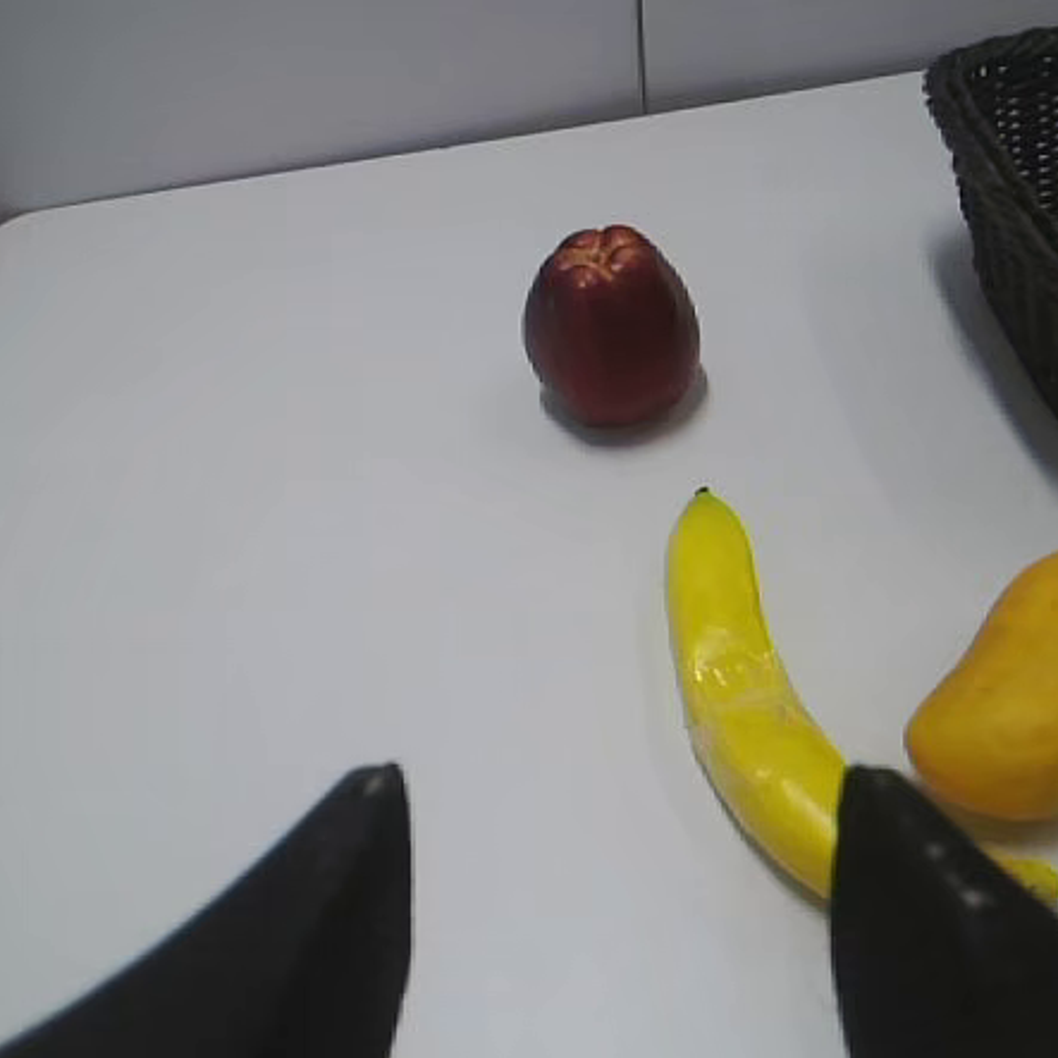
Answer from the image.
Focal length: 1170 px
Question: Camera distance of the banana at x=774, y=770? Roughly is fine. Tell me briefly.
Answer: Close to 14 inches.

Question: Jaw opening for the dark red apple at x=610, y=323? Roughly is fine. Tell me briefly.
Answer: I'd estimate 3 inches.

Question: Give me the depth of the dark red apple at x=610, y=323. Roughly is fine. Tell me briefly.
Answer: The depth is 19 inches.

